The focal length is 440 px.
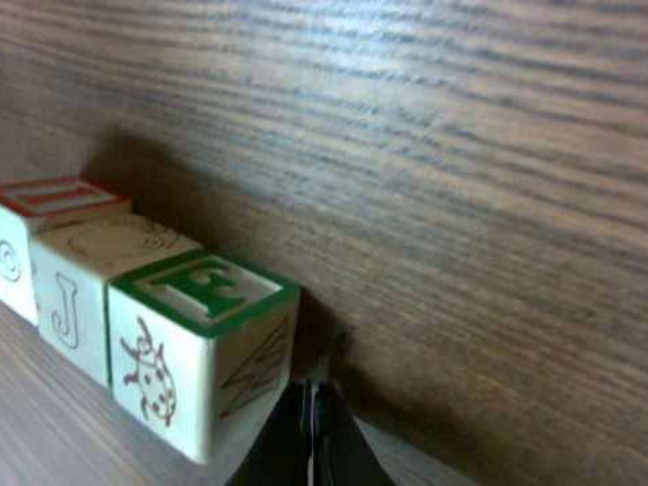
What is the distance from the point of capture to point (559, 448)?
0.08 metres

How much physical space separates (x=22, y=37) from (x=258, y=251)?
11.2 cm

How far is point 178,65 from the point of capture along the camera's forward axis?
4.10 inches

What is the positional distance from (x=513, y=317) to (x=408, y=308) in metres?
0.02

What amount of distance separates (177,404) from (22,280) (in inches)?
2.28

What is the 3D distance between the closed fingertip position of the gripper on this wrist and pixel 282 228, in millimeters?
38

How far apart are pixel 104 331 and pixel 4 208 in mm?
44

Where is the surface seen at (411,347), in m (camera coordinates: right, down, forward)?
(0.018, 0.021, 0.089)

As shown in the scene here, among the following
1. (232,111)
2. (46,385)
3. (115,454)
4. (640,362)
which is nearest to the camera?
(640,362)

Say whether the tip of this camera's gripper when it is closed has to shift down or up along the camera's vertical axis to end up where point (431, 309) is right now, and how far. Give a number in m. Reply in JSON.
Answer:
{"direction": "up", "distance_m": 0.022}

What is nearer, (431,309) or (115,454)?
(431,309)

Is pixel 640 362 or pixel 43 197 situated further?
pixel 43 197

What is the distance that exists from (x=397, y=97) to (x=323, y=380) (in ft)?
0.21

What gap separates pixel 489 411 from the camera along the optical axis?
8.3cm

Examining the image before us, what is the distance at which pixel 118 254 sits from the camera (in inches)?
3.90

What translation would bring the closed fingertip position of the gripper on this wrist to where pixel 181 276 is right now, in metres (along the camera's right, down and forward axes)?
(-0.028, -0.027, 0.000)

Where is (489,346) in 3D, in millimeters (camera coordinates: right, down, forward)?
(30, 19, 80)

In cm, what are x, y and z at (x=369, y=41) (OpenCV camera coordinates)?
(0.8, -3.6, 7.8)

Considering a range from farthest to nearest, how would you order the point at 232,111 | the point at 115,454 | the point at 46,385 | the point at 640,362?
the point at 46,385, the point at 115,454, the point at 232,111, the point at 640,362

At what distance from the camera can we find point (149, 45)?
0.354 feet

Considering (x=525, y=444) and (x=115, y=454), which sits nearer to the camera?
(x=525, y=444)

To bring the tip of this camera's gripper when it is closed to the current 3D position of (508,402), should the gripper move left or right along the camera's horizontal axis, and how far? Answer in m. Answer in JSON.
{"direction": "right", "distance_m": 0.037}

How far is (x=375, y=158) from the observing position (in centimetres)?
8.3

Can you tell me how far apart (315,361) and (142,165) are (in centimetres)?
7.1

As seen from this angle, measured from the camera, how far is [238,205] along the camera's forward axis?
104mm

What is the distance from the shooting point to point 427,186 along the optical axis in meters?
0.08

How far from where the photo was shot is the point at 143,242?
4.23 inches
